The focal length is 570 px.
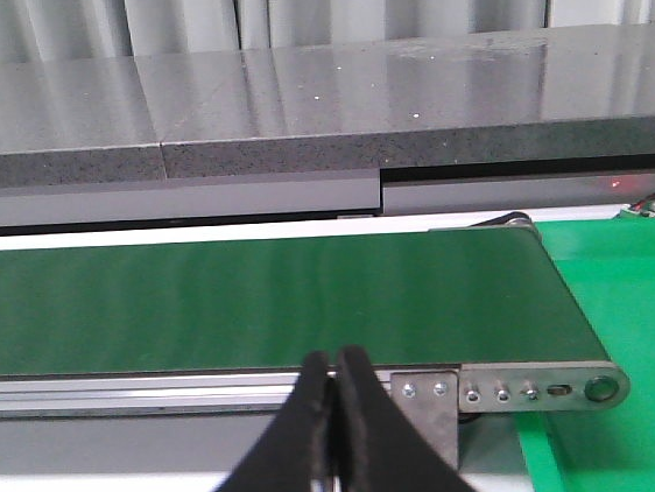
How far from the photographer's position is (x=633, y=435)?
0.323m

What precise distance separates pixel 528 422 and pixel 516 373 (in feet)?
0.133

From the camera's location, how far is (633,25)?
1.040 m

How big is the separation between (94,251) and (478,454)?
0.985ft

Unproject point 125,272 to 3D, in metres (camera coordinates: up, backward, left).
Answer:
(-0.018, -0.399, 0.140)

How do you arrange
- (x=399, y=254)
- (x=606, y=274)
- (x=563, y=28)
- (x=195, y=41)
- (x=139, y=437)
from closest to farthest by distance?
(x=139, y=437), (x=399, y=254), (x=606, y=274), (x=563, y=28), (x=195, y=41)

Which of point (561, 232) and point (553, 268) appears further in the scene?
point (561, 232)

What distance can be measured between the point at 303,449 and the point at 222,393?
0.234 metres

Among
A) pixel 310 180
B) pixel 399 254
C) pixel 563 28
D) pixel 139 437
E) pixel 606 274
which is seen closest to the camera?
pixel 139 437

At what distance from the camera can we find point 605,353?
0.286 m

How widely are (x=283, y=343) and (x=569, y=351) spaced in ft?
0.483

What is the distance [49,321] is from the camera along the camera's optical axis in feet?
1.156

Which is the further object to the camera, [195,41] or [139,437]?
[195,41]

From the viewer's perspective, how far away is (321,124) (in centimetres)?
60.2

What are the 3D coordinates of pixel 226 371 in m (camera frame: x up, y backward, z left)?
(-0.065, -0.299, 0.052)

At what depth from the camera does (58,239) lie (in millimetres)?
623

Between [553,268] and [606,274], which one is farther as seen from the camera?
[606,274]

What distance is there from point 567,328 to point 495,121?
1.014 feet

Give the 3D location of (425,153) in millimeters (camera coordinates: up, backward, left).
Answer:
(92, -570, -98)

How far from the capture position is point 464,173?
23.83 inches

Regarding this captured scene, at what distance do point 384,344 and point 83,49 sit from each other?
3.661 feet

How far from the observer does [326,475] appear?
0.075m

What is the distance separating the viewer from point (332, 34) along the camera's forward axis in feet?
3.814
